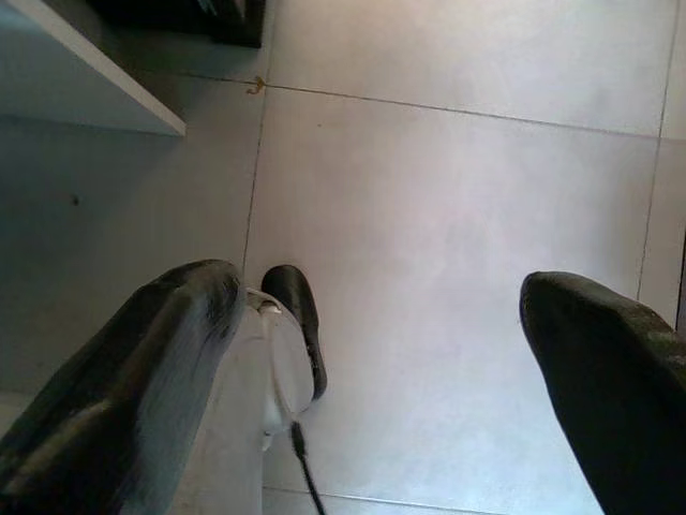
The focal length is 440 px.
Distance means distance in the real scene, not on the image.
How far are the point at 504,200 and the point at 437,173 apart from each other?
0.353 ft

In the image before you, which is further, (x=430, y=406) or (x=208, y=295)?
(x=430, y=406)

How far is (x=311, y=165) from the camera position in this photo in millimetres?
623

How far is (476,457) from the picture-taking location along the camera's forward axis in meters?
0.66

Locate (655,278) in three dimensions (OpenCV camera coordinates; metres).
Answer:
(0.479, 0.039, 0.664)

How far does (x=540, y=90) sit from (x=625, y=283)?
318mm

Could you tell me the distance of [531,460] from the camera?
26.28 inches

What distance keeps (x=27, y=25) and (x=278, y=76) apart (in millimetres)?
337

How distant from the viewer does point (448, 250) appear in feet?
2.10

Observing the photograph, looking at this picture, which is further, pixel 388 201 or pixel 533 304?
pixel 388 201

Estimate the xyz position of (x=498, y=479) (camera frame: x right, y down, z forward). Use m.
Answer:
(0.241, 0.346, 0.666)

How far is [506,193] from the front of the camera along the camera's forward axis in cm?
64.3

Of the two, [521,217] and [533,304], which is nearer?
[533,304]

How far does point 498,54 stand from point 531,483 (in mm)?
650

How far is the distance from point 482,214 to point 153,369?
630mm

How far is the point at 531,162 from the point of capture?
64.3 centimetres

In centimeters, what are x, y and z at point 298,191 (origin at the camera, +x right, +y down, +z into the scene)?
(-6.2, -8.8, 62.3)

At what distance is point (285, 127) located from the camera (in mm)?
626

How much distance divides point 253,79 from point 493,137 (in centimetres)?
35.9

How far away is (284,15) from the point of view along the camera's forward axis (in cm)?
62.8

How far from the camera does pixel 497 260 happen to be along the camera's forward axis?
0.65 metres
